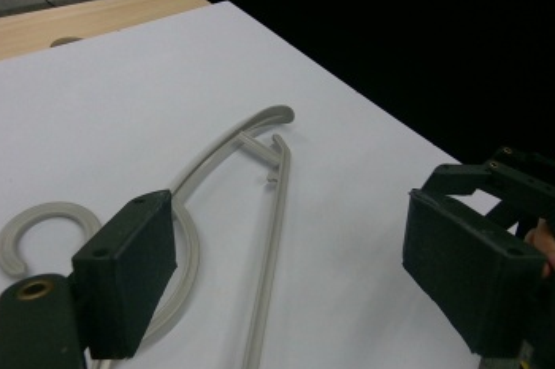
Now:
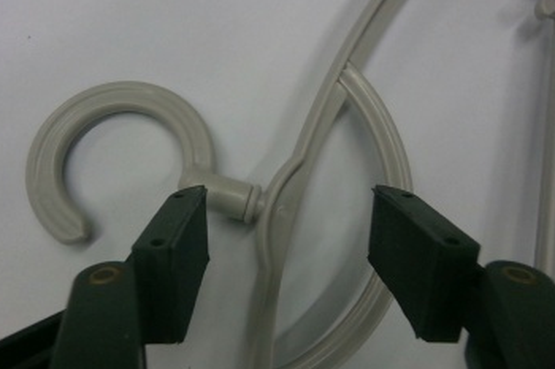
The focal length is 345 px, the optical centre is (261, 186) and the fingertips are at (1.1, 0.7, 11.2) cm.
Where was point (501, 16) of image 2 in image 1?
[258, 179]
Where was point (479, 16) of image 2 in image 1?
[245, 180]
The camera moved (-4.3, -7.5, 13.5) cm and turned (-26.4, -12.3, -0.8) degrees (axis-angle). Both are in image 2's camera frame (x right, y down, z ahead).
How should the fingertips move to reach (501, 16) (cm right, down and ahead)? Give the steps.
Match in image 1: (258, 179)
Lens distortion: small
Without the rotation = (258, 179) rotated by (26.4, 12.3, 0.8) degrees = (340, 3)
Disparity in x = 340 - 501 = -161 px
Pixels from centre = 340 - 261 = 79 px
Depth = (focal length * move right - pixels from centre * move ahead) / disparity = (345 * (-4.3) - 79 * 13.5) / (-161) = (-1483.5 - 1066.5) / (-161) = -2550 / (-161) = 15.8 cm
Right of the camera ~ 11.2 cm
Down from the camera ~ -7.9 cm
From the fingertips = (right, down, depth) - fingertips = (11.2, -7.9, 15.8) - (1.1, 0.7, 11.2) = (10.1, -8.6, 4.6) cm
Is that point where the fingertips would close? no
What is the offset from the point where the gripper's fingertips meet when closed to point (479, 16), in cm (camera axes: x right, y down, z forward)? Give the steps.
Match in image 1: (245, 180)
Lens distortion: small
Without the rotation = (245, 180) rotated by (26.4, 12.3, 0.8) degrees = (325, 5)
Disparity in x = 325 - 479 = -154 px
Pixels from centre = 325 - 261 = 64 px
Depth = (focal length * move right - pixels from centre * move ahead) / disparity = (345 * (-4.3) - 64 * 13.5) / (-154) = (-1483.5 - 864) / (-154) = -2347.5 / (-154) = 15.2 cm
Right of the camera = (x - centre x) * depth / focal length = (479 - 261) * 15.2 / 345 = 9.6 cm
Down from the camera = (y - centre y) * depth / focal length = (16 - 186) * 15.2 / 345 = -7.5 cm
From the fingertips = (right, down, depth) - fingertips = (9.6, -7.5, 15.2) - (1.1, 0.7, 11.2) = (8.5, -8.2, 4.0) cm
Is that point where the fingertips would close? no
